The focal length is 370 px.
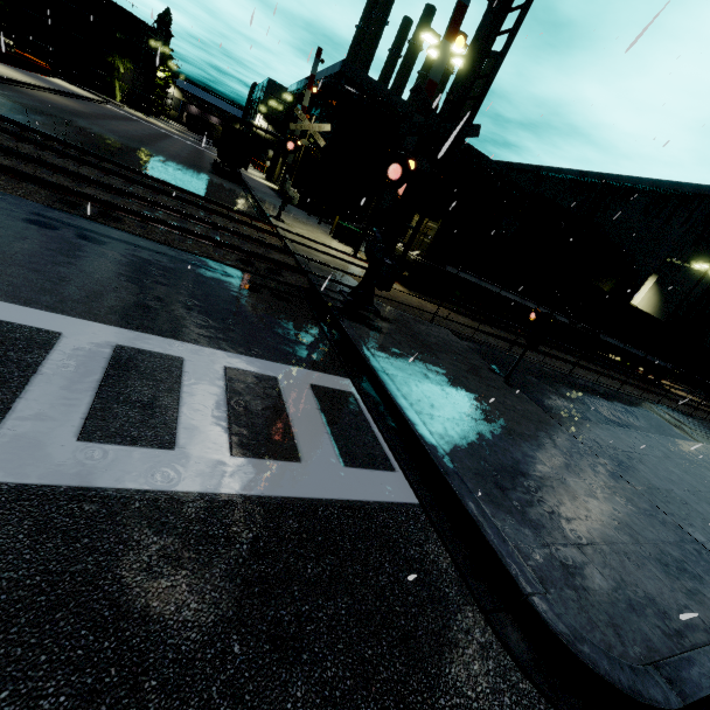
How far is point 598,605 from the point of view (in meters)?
4.08

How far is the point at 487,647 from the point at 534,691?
444 millimetres

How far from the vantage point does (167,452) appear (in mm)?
3685

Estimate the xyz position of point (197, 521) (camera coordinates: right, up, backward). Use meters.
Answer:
(-1.36, -1.44, -3.19)

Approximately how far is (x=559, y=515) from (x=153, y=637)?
5.24 metres

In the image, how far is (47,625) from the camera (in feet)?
7.18

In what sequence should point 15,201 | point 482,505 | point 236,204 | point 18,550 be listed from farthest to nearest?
point 236,204
point 15,201
point 482,505
point 18,550

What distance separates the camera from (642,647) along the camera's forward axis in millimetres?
3815

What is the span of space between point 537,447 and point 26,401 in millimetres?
7811

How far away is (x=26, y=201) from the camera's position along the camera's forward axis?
778cm

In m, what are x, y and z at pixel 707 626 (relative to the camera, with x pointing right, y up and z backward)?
(4.27, -3.30, -4.61)

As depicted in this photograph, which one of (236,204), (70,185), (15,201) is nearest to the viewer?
(15,201)

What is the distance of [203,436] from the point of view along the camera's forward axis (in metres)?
4.09

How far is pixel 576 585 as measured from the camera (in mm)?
4208

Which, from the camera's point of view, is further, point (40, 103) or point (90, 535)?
point (40, 103)

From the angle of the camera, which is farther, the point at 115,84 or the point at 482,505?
the point at 115,84

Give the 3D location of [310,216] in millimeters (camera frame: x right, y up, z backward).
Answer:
(-3495, 10637, -28792)

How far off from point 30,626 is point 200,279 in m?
6.98

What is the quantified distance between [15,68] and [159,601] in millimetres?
49709

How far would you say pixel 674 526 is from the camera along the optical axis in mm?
6856

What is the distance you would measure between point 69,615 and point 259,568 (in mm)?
1272

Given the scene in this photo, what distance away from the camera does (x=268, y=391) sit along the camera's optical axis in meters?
5.43

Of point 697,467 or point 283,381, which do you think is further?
point 697,467
